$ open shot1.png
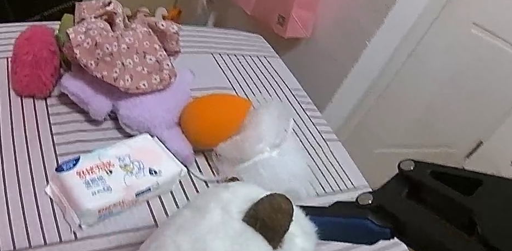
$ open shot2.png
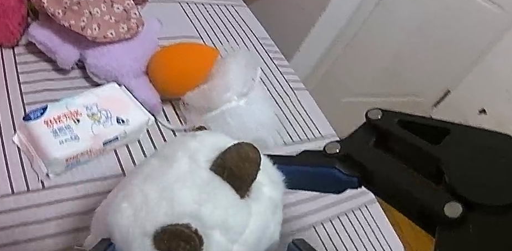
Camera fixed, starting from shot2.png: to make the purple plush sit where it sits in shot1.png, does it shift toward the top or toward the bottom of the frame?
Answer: Toward the bottom.
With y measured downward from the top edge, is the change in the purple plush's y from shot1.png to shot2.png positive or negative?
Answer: Negative.
